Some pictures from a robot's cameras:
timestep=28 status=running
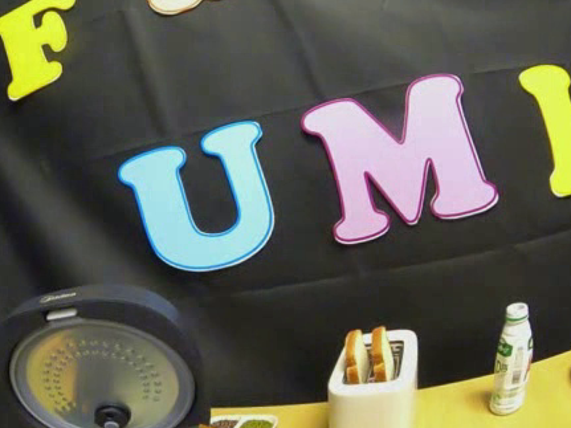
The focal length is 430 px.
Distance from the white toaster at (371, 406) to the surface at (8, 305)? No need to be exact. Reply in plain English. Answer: It's about 948 millimeters.
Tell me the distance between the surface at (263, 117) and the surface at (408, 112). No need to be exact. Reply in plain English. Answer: I'd say 316 millimeters.
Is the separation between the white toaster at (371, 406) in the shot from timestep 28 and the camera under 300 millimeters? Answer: no
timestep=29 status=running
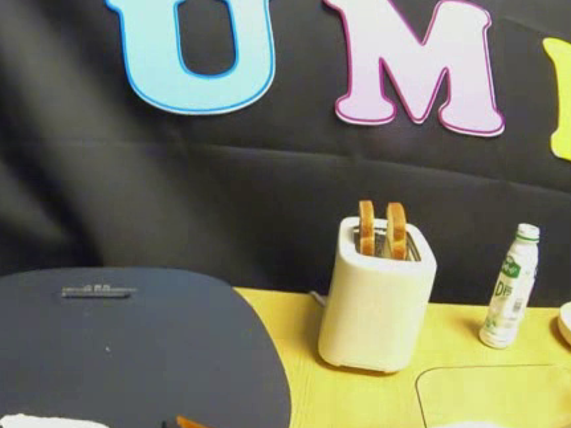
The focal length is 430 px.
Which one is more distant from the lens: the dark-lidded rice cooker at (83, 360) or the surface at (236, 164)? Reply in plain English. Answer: The surface at (236, 164), it's more distant.
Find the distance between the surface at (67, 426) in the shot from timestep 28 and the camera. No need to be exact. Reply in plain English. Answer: I'd estimate 406 millimeters.
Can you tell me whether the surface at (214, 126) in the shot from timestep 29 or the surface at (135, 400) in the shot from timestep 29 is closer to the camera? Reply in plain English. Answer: The nearer one is the surface at (135, 400) in the shot from timestep 29.
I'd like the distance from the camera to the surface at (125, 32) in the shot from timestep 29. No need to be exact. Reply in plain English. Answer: I'd say 710 millimeters.
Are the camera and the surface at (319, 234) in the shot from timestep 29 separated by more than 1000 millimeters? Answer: no
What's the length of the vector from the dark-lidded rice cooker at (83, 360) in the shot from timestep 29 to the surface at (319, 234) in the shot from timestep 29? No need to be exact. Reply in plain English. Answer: roughly 681 millimeters
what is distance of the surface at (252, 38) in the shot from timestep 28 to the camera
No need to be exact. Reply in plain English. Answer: Estimated at 883 millimeters.
